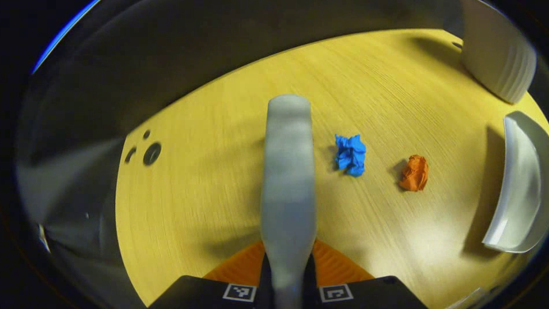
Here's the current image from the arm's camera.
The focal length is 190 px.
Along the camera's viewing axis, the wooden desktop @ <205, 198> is 8.9 inches out.
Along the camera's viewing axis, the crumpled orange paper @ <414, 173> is 5.9 inches out.
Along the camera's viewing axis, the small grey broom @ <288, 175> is 4.5 inches out.
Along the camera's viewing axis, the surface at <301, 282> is 3.5 inches out.
